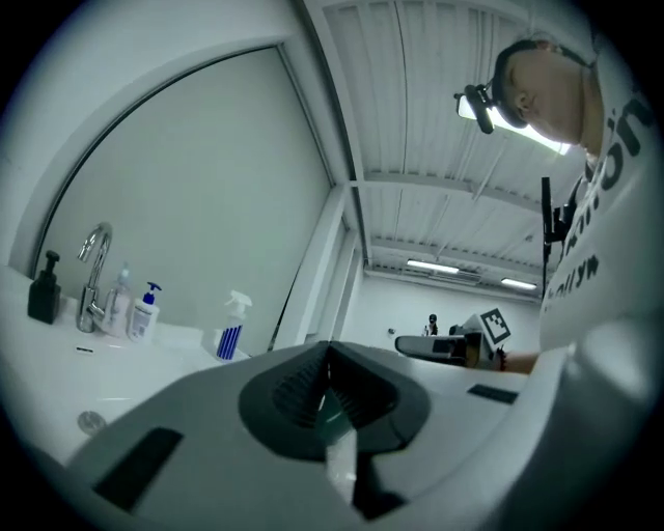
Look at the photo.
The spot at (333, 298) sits 226.1 centimeters from the camera.
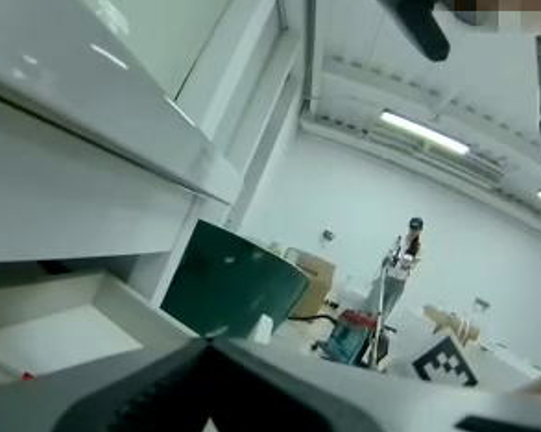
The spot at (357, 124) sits 402.0 centimeters from the camera.
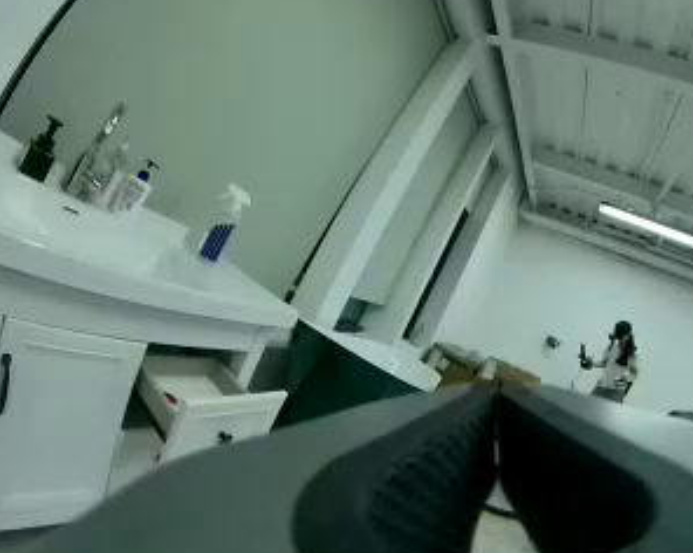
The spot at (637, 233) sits 307.5 centimeters from the camera.
